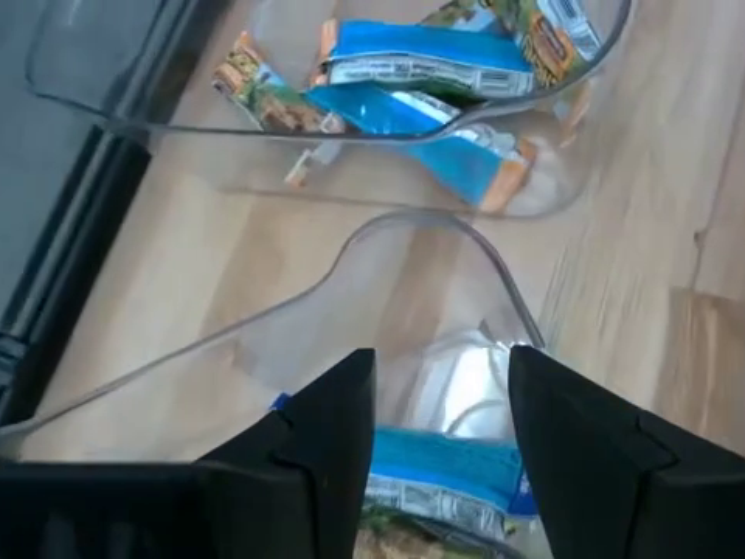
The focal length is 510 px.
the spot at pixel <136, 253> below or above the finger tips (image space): above
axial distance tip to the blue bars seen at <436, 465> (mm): 67
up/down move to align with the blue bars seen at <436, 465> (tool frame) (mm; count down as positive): 80
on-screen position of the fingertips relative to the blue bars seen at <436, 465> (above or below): above
